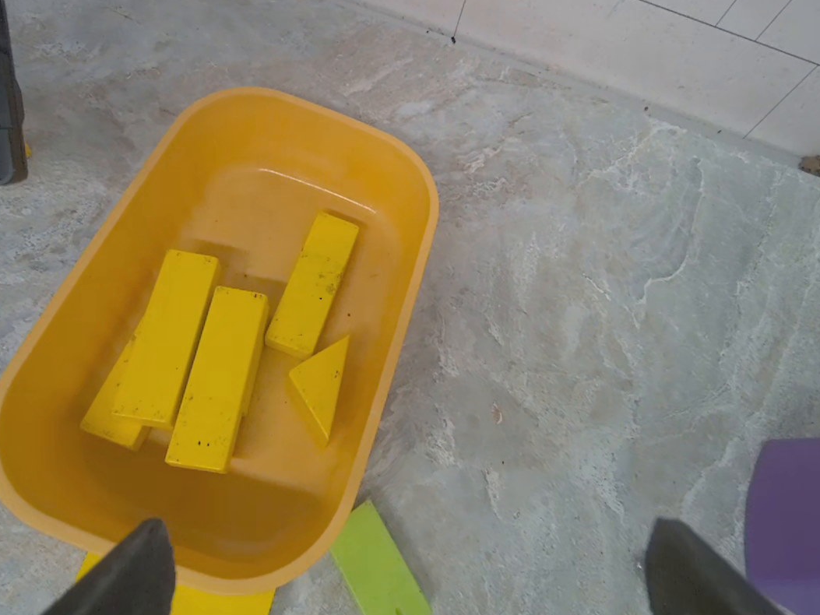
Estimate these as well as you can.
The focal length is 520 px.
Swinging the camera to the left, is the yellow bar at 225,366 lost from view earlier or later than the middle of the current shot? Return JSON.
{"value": "later"}
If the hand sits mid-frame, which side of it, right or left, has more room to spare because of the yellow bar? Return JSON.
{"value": "right"}
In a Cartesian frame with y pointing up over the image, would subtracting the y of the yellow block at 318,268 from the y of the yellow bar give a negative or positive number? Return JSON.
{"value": "negative"}
